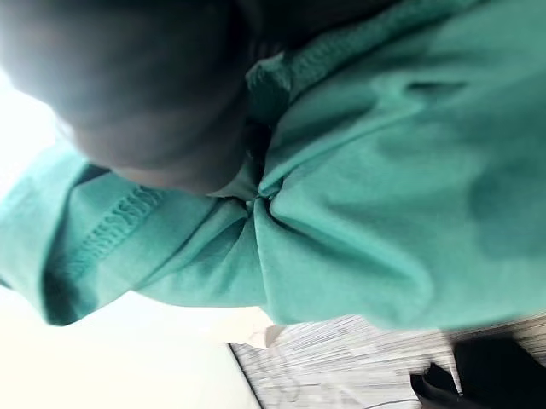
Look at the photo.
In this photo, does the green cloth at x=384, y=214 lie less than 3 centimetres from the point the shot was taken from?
nope
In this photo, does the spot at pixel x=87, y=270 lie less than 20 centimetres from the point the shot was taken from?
yep
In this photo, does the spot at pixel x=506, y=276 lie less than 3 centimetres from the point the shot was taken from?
nope
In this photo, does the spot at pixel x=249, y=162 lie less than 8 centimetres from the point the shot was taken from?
nope
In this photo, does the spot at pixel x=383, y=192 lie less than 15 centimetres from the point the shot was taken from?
yep
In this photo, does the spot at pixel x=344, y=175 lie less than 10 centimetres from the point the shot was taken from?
yep
